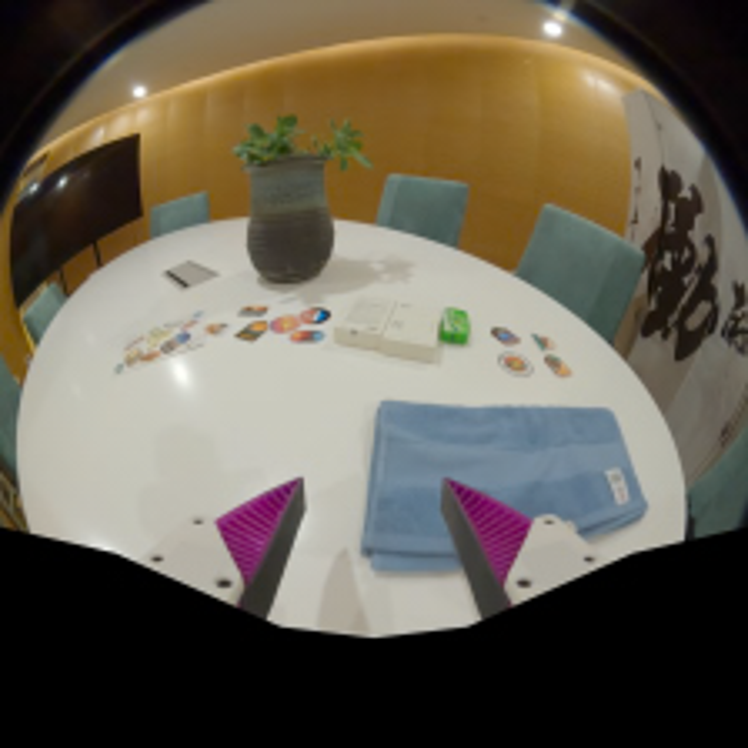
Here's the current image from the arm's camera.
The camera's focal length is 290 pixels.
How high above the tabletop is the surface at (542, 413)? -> Roughly 1.8 cm.
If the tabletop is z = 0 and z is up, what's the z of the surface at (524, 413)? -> Roughly 1.8 cm.
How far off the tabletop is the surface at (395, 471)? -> Roughly 2.1 cm.
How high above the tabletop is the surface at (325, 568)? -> Roughly 0.0 cm.
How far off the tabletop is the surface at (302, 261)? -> Roughly 6.0 cm.
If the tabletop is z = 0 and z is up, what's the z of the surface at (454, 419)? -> Roughly 1.8 cm.
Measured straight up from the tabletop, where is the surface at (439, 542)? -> Roughly 2.0 cm.
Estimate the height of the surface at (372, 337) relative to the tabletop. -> Roughly 2.4 cm.
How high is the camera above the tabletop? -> Roughly 25.9 cm.
